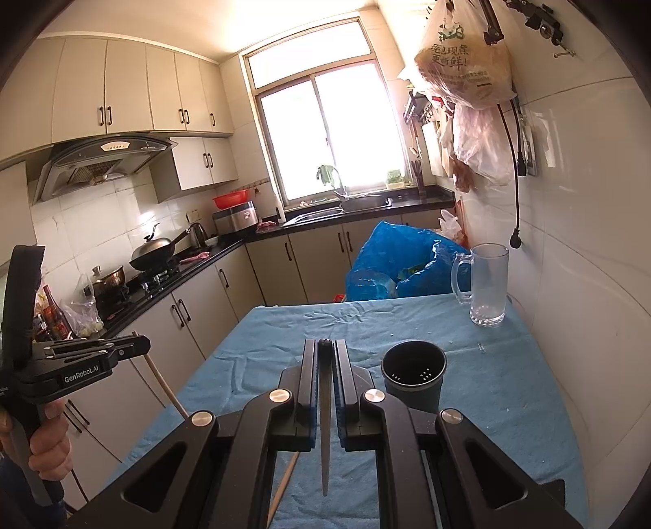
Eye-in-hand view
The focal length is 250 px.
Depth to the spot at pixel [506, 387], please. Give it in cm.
28.2 cm
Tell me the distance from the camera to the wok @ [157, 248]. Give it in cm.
119.2 cm
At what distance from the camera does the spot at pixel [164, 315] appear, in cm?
104.8 cm
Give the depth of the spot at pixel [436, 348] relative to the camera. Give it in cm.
28.7 cm
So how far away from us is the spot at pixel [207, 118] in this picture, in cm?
157.7 cm
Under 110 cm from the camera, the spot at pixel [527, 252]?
Yes
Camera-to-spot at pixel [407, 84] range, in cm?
142.3 cm
